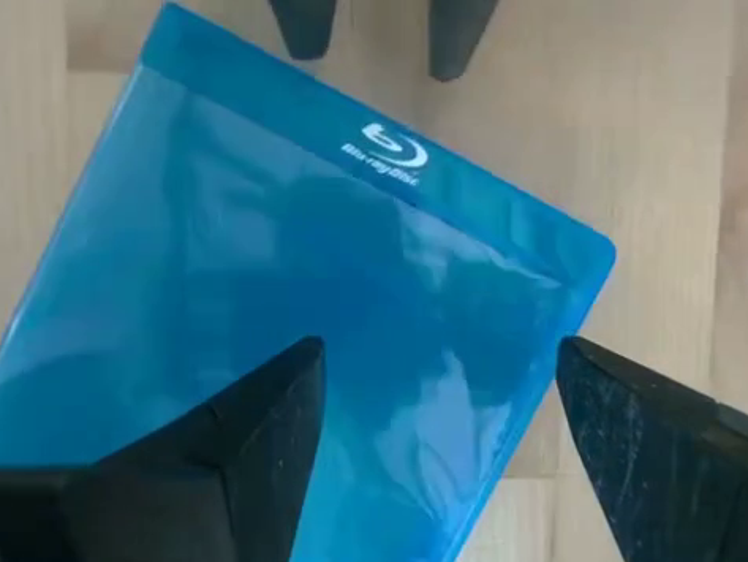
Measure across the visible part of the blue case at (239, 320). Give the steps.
True size ~ 13.6 cm
Edges: (56, 231), (511, 453)
Apparent size = sqrt((511 - 56)**2 + (453 - 231)**2) = 506 px
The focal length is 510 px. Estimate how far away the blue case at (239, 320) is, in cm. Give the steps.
Depth = focal length * true size / apparent size = 510 * 13.6 / 506 = 13.7 cm
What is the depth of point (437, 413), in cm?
14.0
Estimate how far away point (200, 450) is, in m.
0.06
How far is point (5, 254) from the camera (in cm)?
13.7
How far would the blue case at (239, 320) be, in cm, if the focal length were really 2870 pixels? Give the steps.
Depth = focal length * true size / apparent size = 2870 * 13.6 / 506 = 77.1 cm
